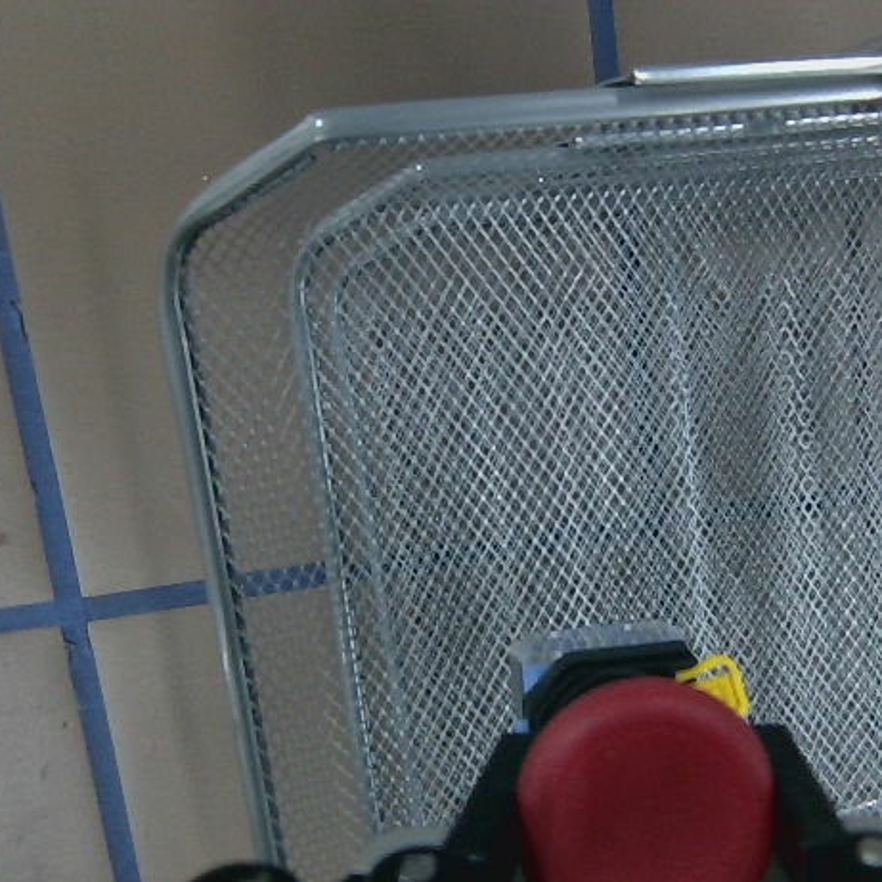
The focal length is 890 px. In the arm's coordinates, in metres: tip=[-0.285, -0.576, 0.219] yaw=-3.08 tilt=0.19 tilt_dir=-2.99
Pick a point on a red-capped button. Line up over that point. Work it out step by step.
Red-capped button: pixel (645, 793)
Where the gripper would land: (637, 779)
Offset right in the picture ≈ -0.005 m
Offset up in the picture ≈ 0.009 m
Picture right, in the arm's axes = (cos(yaw), sin(yaw)) = (cos(-3.08), sin(-3.08)) = (-0.998, -0.062)
Picture up, in the arm's axes = (-sin(yaw), cos(yaw)) = (0.062, -0.998)
Move = offset right × picture right + offset up × picture up = -0.005 × (-0.998, -0.062) + 0.009 × (0.062, -0.998) = (0.006, -0.009) m
Goal = tip + move = (-0.285, -0.576) + (0.006, -0.009) = (-0.279, -0.585) m
Length of the move = √(0.006² + (-0.009)²) = 0.011 m
Lined up already (within 0.02 m)? 0.011 < 0.02, so yes
